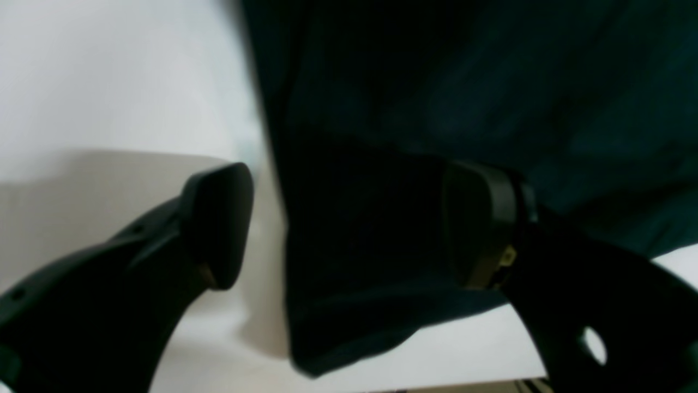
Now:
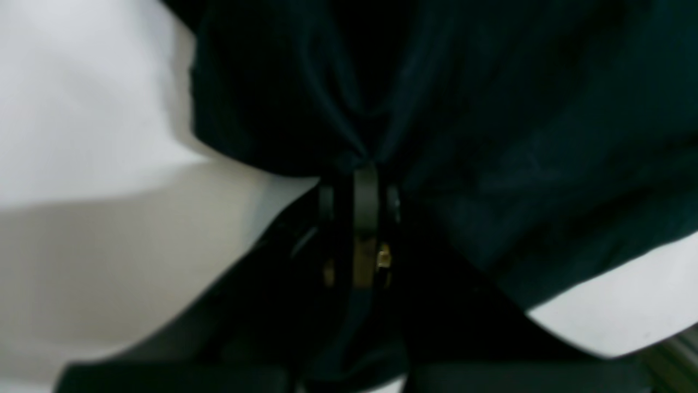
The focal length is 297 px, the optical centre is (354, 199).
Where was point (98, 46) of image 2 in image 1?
out of view
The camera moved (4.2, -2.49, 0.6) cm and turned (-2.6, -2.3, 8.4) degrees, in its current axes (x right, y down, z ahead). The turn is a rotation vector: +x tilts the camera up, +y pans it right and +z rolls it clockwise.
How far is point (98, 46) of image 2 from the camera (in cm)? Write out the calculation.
Match in image 1: out of view, so can't triangulate
Depth ≈ 9.3 cm
